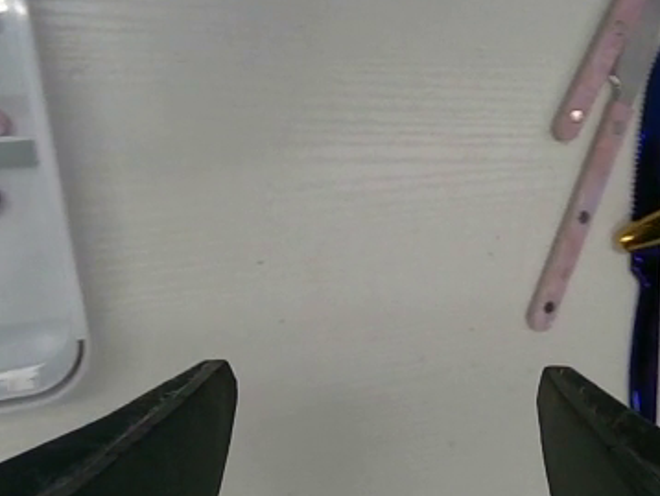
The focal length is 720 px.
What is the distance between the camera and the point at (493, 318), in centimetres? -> Roughly 33 cm
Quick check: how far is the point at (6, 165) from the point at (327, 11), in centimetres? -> Roughly 13 cm
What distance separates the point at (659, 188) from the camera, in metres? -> Roughly 0.35 m
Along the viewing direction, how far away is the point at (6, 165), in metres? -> Roughly 0.26 m
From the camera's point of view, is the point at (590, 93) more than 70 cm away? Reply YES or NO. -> NO
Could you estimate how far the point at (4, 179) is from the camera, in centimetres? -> Roughly 26 cm
